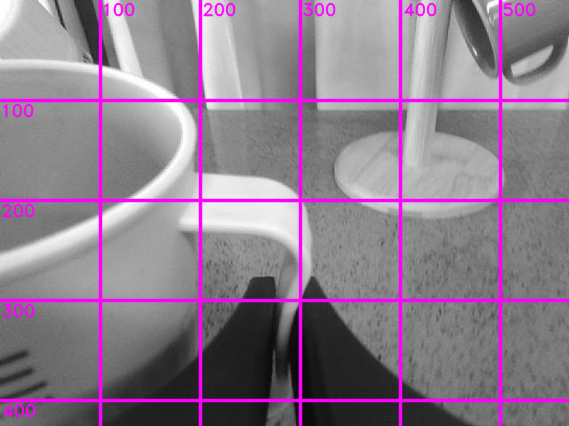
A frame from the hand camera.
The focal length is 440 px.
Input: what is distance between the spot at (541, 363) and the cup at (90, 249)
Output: They're about 8.7 in apart.
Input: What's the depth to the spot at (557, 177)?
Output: The camera is 13.7 in from the spot at (557, 177).
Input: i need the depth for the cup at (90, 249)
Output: Approximately 2.6 in.
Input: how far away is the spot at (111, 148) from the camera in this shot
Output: 4.8 in.
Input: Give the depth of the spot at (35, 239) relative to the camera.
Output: About 5.3 in from the camera.
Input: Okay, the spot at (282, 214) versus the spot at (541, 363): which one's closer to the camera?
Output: The spot at (282, 214) is closer.
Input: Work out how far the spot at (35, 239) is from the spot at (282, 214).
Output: Estimated: 3.4 in.
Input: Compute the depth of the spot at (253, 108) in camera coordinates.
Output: 20.8 in or so.
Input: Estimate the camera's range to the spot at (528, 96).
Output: That's 18.1 in.
